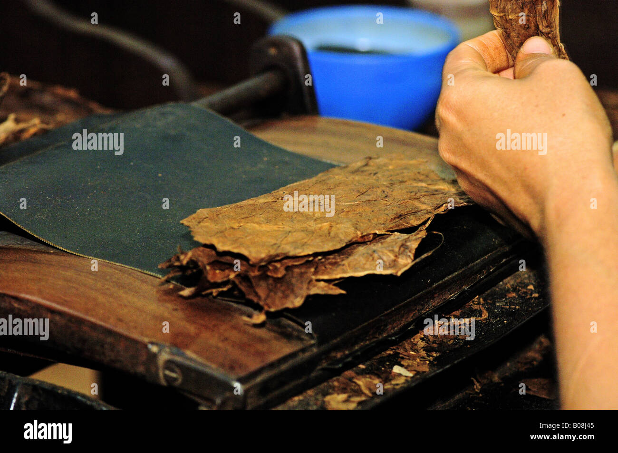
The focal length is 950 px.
Based on the photo, the length of the blue bowl rim at pixel (374, 10) is estimated at 17.5 centimeters.
The overall length of the blue plastic bowl at pixel (374, 61) works out to 15.1 centimeters.
The picture puts the blue plastic bowl at pixel (374, 61) at a depth of 78.2 centimeters.
